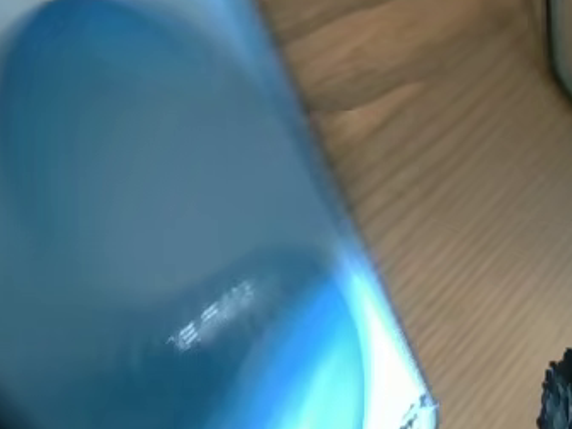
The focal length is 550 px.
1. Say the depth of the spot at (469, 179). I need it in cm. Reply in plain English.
Measured from the camera, the spot at (469, 179) is 15.9 cm away.
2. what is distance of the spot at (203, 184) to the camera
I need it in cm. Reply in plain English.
In this image, the depth of the spot at (203, 184) is roughly 10.9 cm.
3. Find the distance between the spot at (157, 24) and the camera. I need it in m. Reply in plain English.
In this image, the depth of the spot at (157, 24) is roughly 0.102 m.
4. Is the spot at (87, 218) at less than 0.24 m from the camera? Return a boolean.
True
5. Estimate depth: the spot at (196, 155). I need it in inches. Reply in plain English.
The spot at (196, 155) sits 4.3 in from the camera.
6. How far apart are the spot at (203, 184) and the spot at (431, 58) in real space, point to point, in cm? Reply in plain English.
The distance from the spot at (203, 184) to the spot at (431, 58) is 7.5 cm.
